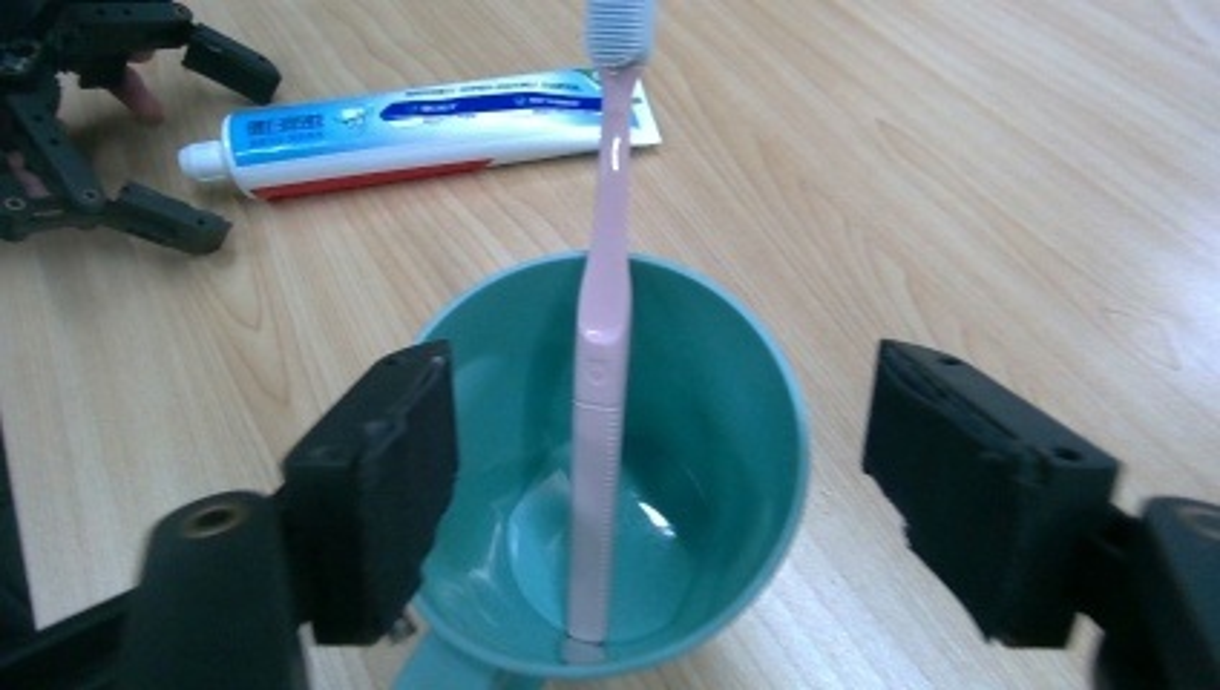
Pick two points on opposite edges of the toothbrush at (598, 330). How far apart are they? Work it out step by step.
Physical span ≈ 1.2 cm
Edge pixels: (578, 330), (630, 332)
Apparent span = √((630 − 578)² + (332 − 330)²) = 52 px
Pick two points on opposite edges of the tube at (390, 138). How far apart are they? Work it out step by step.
Physical span ≈ 3.7 cm
Edge pixels: (385, 94), (396, 180)
Apparent span = √((396 − 385)² + (180 − 94)²) = 87 px
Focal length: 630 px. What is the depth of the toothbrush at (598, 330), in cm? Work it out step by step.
Depth = focal length × physical span / apparent span = 630 × 1.2 / 52 = 14.5 cm
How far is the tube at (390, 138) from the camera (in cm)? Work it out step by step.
Depth = focal length × physical span / apparent span = 630 × 3.7 / 87 = 26.8 cm
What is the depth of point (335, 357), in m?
0.25
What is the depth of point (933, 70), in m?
0.31
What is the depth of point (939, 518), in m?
0.08
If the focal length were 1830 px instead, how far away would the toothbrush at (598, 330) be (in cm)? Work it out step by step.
Depth = focal length × physical span / apparent span = 1830 × 1.2 / 52 = 42.2 cm
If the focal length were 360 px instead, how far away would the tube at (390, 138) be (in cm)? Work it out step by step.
Depth = focal length × physical span / apparent span = 360 × 3.7 / 87 = 15.3 cm
